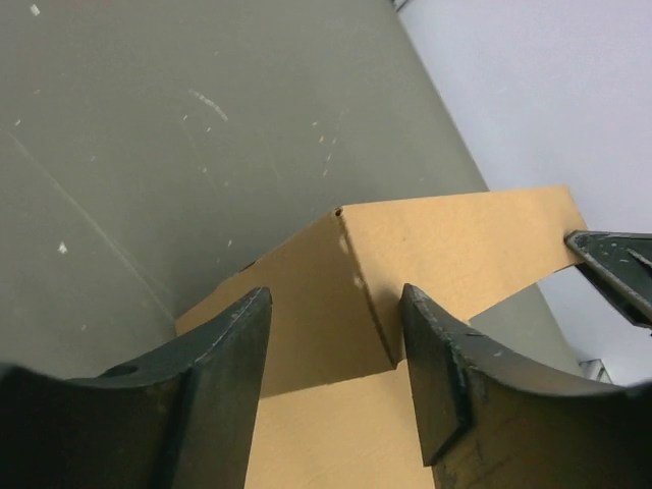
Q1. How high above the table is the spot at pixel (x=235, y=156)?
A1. It's 0.0 cm up.

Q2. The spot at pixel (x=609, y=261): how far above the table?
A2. It's 19.5 cm up.

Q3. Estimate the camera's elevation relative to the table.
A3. It's 27.9 cm up.

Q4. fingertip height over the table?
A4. The tips are 16.6 cm up.

